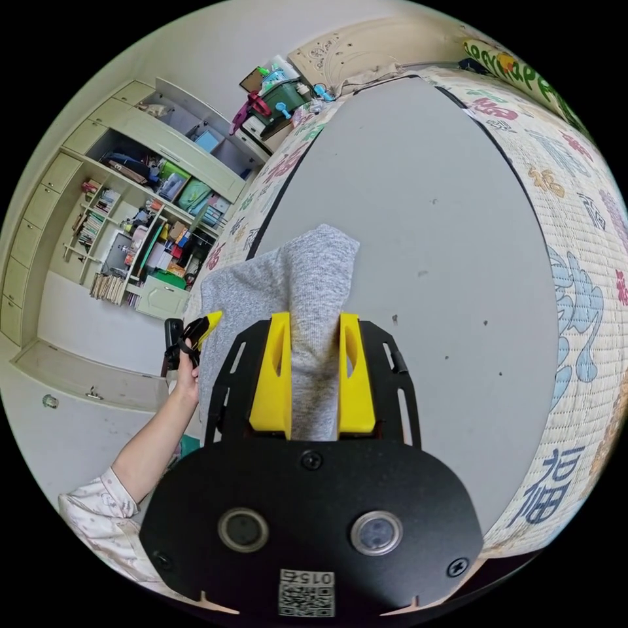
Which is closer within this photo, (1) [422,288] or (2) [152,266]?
(1) [422,288]

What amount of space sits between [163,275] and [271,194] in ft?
9.595

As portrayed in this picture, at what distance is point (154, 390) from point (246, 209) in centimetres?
367.3

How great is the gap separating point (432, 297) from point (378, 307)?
0.219ft

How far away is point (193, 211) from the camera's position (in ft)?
7.559

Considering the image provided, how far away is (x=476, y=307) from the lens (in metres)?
0.153

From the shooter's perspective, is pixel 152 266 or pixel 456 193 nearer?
pixel 456 193

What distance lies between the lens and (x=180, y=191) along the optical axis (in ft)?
6.625

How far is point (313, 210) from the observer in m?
0.386

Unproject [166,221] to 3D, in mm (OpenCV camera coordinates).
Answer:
(-2325, -1568, 2097)

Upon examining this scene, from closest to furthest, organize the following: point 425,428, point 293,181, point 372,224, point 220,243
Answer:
point 425,428, point 372,224, point 293,181, point 220,243

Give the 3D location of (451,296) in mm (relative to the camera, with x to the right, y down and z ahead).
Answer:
(153, -28, 172)

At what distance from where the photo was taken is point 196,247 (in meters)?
2.513

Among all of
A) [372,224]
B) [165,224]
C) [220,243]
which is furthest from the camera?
[165,224]

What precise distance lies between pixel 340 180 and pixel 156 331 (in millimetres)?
3957

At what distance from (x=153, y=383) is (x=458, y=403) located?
4302 mm

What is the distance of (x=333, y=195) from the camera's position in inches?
14.20

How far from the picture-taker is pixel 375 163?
315 mm

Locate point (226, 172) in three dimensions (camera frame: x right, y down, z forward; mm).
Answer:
(-1512, -2563, 2363)

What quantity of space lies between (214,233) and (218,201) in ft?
2.073

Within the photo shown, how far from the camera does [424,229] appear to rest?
0.691 ft

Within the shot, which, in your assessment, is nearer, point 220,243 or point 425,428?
point 425,428

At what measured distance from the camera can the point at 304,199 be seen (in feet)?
1.422
